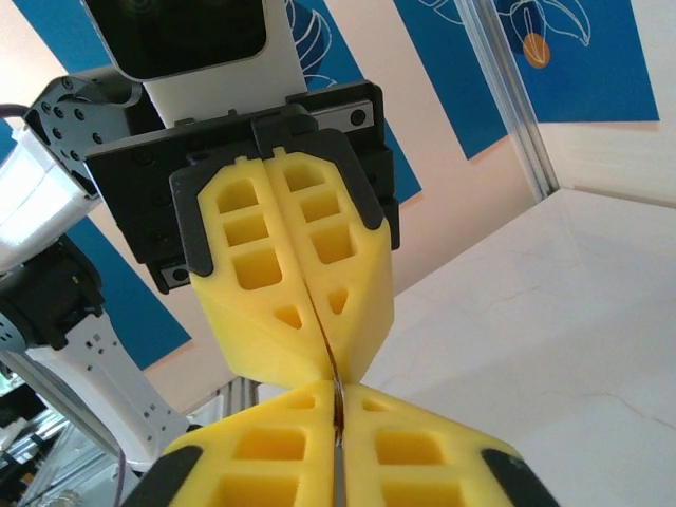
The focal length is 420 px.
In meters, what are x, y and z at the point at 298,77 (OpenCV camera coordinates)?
(-0.013, -0.061, 0.144)

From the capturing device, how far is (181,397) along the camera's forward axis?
0.839m

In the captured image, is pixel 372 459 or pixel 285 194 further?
pixel 285 194

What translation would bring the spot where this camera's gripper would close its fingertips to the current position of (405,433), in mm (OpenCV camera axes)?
(10, -3, -23)

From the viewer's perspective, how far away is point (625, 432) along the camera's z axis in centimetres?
38.3

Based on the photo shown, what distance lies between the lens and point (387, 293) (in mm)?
109

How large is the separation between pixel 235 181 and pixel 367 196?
0.036 metres

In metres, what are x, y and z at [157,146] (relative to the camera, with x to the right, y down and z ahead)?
(-0.055, -0.033, 0.127)

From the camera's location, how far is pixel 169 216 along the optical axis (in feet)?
0.465

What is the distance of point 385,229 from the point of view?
0.105 metres

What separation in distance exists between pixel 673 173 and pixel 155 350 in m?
0.907

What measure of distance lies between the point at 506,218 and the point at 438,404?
497 millimetres

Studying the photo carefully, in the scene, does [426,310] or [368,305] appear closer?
[368,305]

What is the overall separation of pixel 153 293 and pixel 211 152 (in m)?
0.711

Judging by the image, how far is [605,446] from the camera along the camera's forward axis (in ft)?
1.255

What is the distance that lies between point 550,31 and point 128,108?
67.0cm

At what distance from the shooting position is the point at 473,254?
0.779 m

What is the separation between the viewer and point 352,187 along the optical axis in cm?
11.2

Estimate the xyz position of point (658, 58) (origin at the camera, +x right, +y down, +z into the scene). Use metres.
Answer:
(0.402, -0.243, 0.513)

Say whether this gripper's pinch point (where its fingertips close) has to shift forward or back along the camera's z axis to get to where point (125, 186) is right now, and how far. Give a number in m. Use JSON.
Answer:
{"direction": "forward", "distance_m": 0.037}

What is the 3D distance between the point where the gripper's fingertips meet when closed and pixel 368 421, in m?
0.023

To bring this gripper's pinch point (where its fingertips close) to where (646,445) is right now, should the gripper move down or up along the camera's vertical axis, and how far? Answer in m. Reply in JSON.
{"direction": "down", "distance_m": 0.137}

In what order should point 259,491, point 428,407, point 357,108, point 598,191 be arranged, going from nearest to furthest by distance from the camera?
point 259,491 < point 357,108 < point 428,407 < point 598,191

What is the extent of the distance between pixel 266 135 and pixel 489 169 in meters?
0.799

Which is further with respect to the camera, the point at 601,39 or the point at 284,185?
the point at 601,39

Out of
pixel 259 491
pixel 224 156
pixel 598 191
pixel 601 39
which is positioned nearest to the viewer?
pixel 259 491

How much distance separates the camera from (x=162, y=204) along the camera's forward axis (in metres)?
0.139
